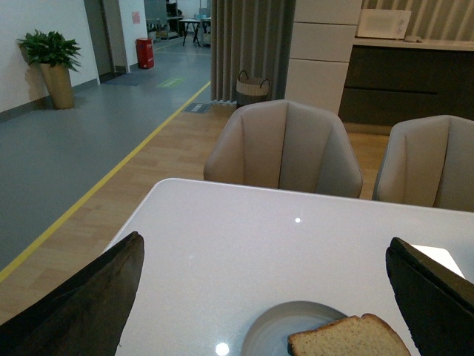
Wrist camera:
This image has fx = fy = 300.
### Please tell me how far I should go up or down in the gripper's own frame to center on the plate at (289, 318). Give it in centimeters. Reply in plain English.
From the hand camera's perspective, the plate is offset from the gripper centerline by 34.3 centimetres down.

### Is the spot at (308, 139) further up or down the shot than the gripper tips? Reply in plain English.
The spot at (308, 139) is further up in the shot.

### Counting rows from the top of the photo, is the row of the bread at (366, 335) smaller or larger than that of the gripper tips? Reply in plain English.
The row number is larger for the bread at (366, 335).

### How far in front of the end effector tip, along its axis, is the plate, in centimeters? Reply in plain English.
Only counting the approach direction, the plate is forward of the fingertip plane by 21.2 centimetres.

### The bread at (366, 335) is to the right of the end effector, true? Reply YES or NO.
YES

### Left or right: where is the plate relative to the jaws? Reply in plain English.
Compared with the jaws, the plate is off to the right.

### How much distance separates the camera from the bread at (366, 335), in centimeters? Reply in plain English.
Judging by eye, the bread at (366, 335) is 39.6 centimetres from the camera.

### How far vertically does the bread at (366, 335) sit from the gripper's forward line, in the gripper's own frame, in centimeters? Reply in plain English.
According to the wrist camera, the bread at (366, 335) sits relative to the claw's center line at 30.8 centimetres down.

